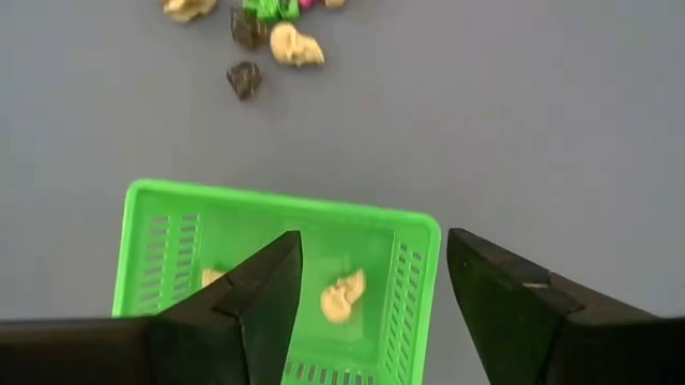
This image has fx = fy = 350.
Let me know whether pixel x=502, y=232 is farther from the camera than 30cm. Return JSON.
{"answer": false}
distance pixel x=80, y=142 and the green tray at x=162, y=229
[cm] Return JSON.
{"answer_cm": 10.5}
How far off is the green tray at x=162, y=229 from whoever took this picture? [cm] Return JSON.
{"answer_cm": 18.9}
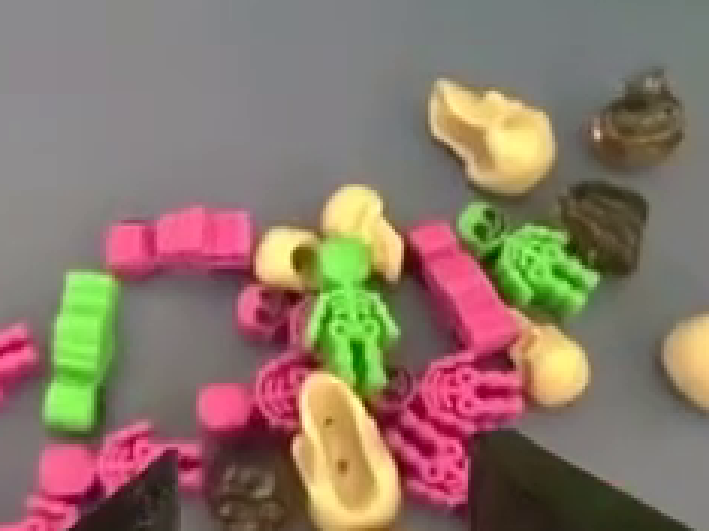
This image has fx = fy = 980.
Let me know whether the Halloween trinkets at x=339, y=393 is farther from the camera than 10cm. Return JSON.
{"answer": true}
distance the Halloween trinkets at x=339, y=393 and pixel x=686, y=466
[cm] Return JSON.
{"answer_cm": 8.5}
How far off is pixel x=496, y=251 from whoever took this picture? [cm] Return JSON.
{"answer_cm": 23.6}
